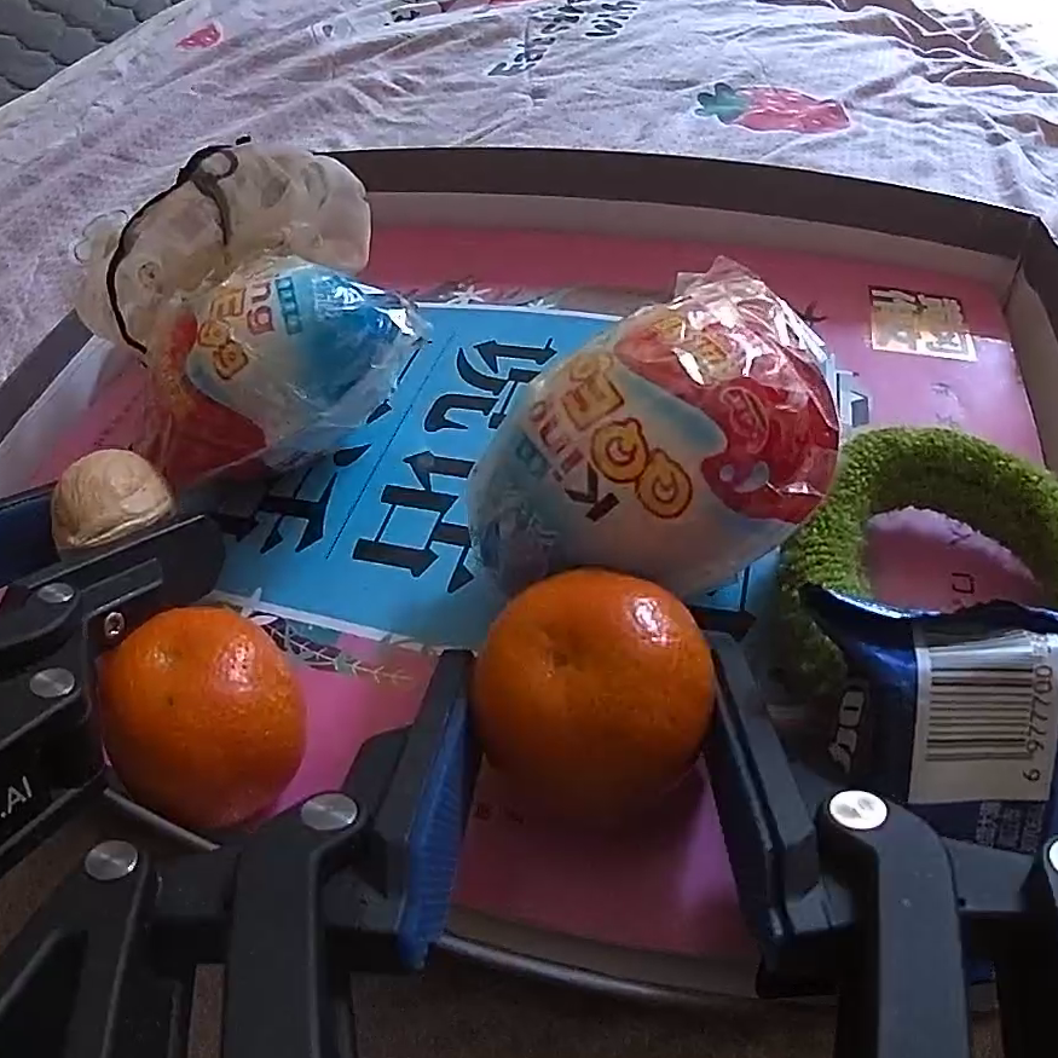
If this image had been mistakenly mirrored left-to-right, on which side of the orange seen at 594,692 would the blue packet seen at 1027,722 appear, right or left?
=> left
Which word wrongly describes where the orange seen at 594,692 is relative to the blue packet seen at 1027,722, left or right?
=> right
